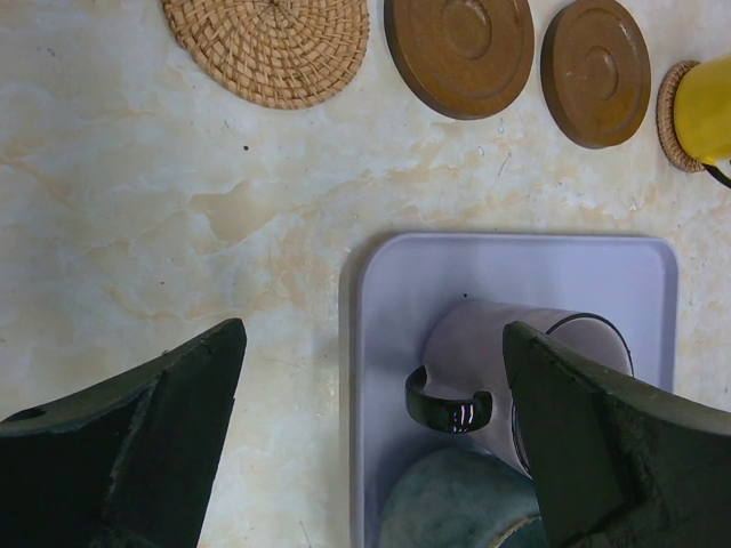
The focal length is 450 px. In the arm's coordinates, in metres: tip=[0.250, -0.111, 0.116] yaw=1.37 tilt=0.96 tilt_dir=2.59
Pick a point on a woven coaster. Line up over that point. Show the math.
Woven coaster: at (286, 54)
Where the gripper would land: (292, 310)
Error right in the picture ≈ -0.007 m
Error up in the picture ≈ 0.132 m
Picture right, in the arm's axes = (cos(yaw), sin(yaw)) = (cos(1.37), sin(1.37)) = (0.199, 0.980)
Picture up, in the arm's axes = (-sin(yaw), cos(yaw)) = (-0.980, 0.199)
Move = error right × picture right + error up × picture up = -0.007 × (0.199, 0.980) + 0.132 × (-0.980, 0.199) = (-0.131, 0.019) m
Goal = tip + move = (0.250, -0.111) + (-0.131, 0.019) = (0.119, -0.092) m
Length of the move = √((-0.131)² + 0.019²) = 0.132 m
Lined up before the move (within 0.02 m)? 0.132 ≥ 0.02, so no
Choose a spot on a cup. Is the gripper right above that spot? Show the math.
Cup: at (448, 408)
Where the gripper would land: (292, 310)
Error right in the picture ≈ 0.053 m
Error up in the picture ≈ -0.041 m
Picture right, in the arm's axes = (cos(yaw), sin(yaw)) = (cos(1.37), sin(1.37)) = (0.199, 0.980)
Picture up, in the arm's axes = (-sin(yaw), cos(yaw)) = (-0.980, 0.199)
Move = error right × picture right + error up × picture up = 0.053 × (0.199, 0.980) + (-0.041) × (-0.980, 0.199) = (0.051, 0.044) m
Goal = tip + move = (0.250, -0.111) + (0.051, 0.044) = (0.301, -0.067) m
Length of the move = √(0.051² + 0.044²) = 0.067 m
Lined up (within 0.02 m)? 0.067 ≥ 0.02, so no
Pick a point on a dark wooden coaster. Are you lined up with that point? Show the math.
Dark wooden coaster: at (463, 51)
Where the gripper would land: (292, 310)
Error right in the picture ≈ 0.105 m
Error up in the picture ≈ 0.157 m
Picture right, in the arm's axes = (cos(yaw), sin(yaw)) = (cos(1.37), sin(1.37)) = (0.199, 0.980)
Picture up, in the arm's axes = (-sin(yaw), cos(yaw)) = (-0.980, 0.199)
Move = error right × picture right + error up × picture up = 0.105 × (0.199, 0.980) + 0.157 × (-0.980, 0.199) = (-0.133, 0.134) m
Goal = tip + move = (0.250, -0.111) + (-0.133, 0.134) = (0.117, 0.023) m
Length of the move = √((-0.133)² + 0.134²) = 0.189 m
Lined up (within 0.02 m)? 0.189 ≥ 0.02, so no
